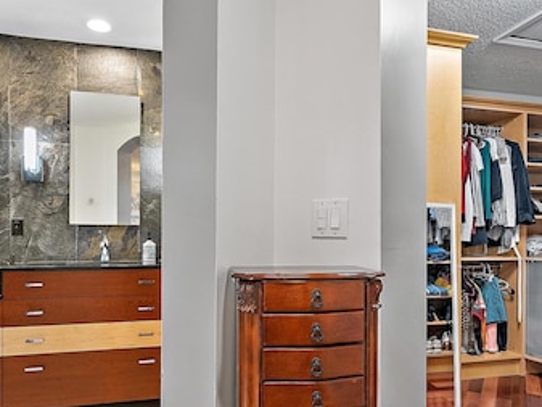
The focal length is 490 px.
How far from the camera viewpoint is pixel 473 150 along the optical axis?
3.97 meters

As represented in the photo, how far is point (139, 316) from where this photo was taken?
315 cm

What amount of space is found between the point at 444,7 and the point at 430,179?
106cm

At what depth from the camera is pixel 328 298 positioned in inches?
51.1

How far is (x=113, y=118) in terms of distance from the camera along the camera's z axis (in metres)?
3.77

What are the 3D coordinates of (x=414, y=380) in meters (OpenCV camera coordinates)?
(0.63, 0.78, 2.12)

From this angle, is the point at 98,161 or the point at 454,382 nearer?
the point at 454,382

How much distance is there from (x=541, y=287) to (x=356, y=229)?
138 inches

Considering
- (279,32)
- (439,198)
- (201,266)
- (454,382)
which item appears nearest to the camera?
(201,266)

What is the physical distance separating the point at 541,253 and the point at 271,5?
12.1 ft

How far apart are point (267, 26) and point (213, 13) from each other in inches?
12.1

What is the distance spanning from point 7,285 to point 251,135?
2.09 meters

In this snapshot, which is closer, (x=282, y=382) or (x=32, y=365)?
(x=282, y=382)

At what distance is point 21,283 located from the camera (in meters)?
2.95

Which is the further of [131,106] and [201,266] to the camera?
[131,106]

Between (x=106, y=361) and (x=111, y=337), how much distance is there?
0.50 ft

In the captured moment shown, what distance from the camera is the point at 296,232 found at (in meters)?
1.77

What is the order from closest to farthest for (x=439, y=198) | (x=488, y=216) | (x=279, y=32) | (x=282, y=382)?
(x=282, y=382), (x=279, y=32), (x=439, y=198), (x=488, y=216)

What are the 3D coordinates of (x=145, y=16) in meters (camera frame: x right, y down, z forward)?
(-0.82, -1.21, 3.36)

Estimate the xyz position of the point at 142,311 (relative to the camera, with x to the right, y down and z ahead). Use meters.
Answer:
(-0.83, 0.70, 3.15)

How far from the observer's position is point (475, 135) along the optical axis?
4.23 meters

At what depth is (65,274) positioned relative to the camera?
9.91ft

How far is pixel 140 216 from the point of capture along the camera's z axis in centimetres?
377
